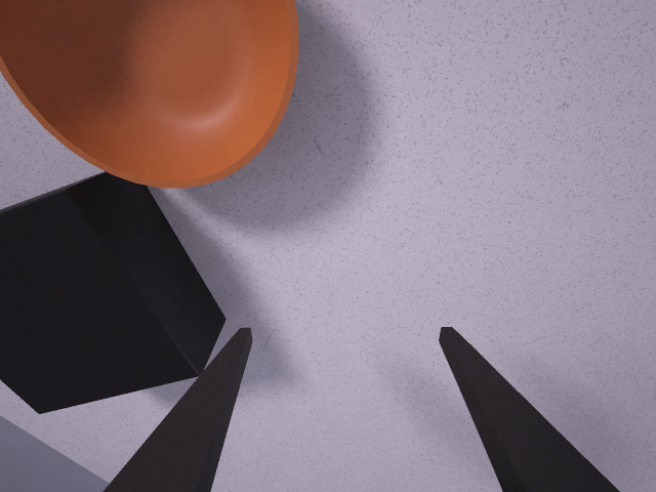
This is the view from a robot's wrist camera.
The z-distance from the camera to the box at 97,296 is 146mm.
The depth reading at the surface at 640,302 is 201mm.
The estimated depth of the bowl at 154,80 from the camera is 144mm.
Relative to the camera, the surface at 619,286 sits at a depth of 196mm.
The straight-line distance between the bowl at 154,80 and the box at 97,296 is 100mm.
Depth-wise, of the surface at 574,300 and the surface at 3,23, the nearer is the surface at 3,23.
